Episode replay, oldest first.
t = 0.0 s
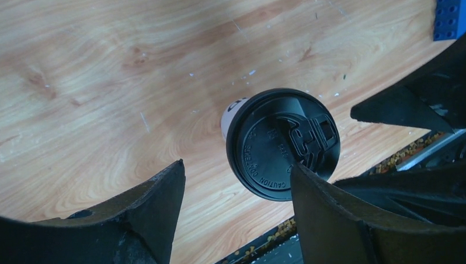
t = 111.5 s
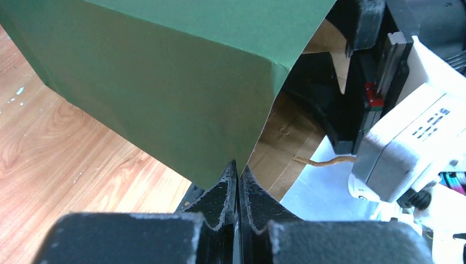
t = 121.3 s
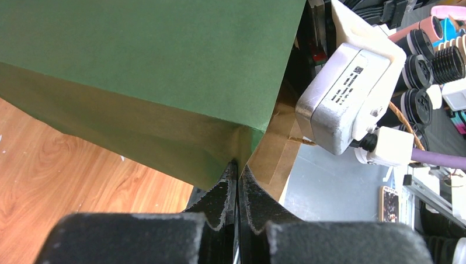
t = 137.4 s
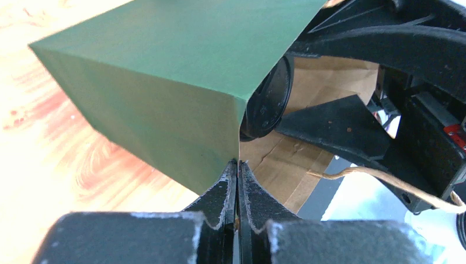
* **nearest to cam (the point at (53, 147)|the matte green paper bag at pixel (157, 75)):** The matte green paper bag at pixel (157, 75)
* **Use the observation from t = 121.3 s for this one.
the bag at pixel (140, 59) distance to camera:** 12.0 centimeters
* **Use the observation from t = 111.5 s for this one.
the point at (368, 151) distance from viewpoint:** 10.4 centimeters
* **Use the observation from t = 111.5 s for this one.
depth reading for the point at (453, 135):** 9.3 centimeters
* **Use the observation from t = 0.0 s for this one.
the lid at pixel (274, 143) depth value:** 18.6 centimeters
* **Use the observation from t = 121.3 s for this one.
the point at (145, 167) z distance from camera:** 32.2 centimeters
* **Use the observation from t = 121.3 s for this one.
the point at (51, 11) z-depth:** 14.6 centimeters
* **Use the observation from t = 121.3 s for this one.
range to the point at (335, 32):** 13.9 centimeters
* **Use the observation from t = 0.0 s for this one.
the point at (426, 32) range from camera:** 35.9 centimeters
